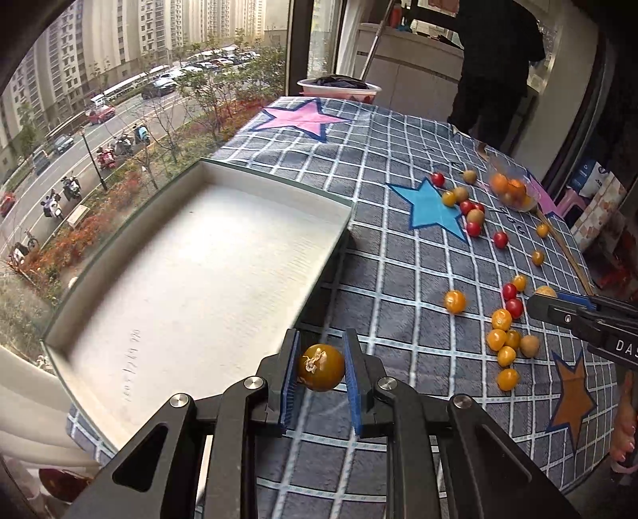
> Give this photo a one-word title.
Tomatoes
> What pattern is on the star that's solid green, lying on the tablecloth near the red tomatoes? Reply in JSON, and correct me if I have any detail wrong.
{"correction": "The star near the red tomatoes is blue, not green.", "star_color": "blue"}
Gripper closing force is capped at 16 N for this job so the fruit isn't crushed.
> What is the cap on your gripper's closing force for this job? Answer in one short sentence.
The closing force is capped at 16 N.
> How far is the tray located at (191, 288) to the orange tomato located at (322, 367)?
approx. 15.4cm
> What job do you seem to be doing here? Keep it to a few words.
Picking up small tomatoes
> What's the camera's distance to the spot at (455, 111)?
approx. 99.5cm
> Tell me the distance between the spot at (330, 449) and the spot at (394, 126).
approx. 58.0cm
